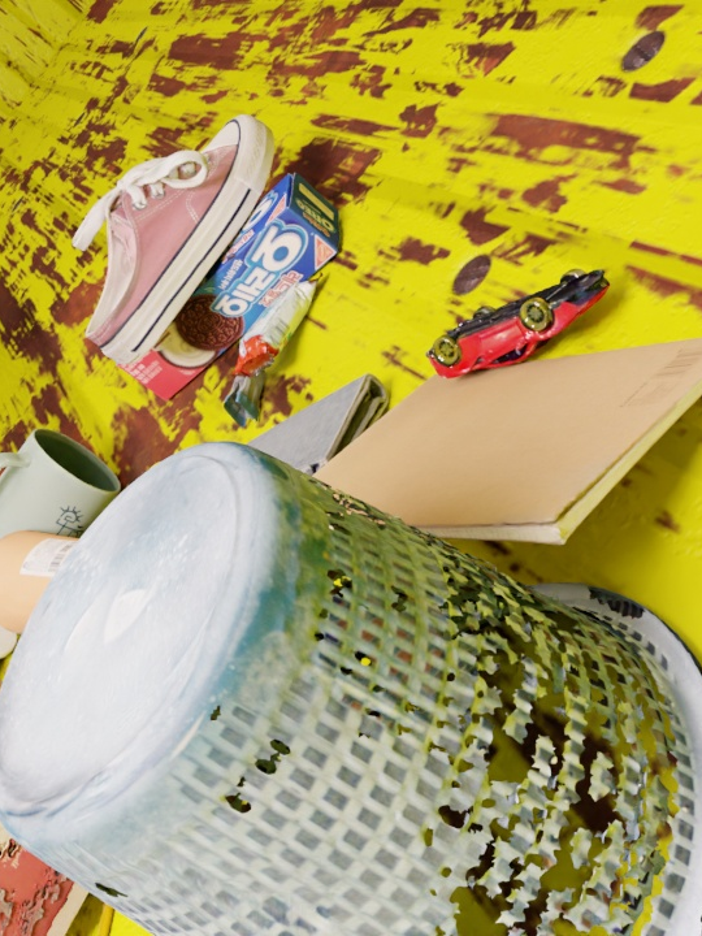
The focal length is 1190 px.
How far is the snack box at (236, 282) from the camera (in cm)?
93.9
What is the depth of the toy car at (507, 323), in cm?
62.2
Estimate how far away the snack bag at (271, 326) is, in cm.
86.1
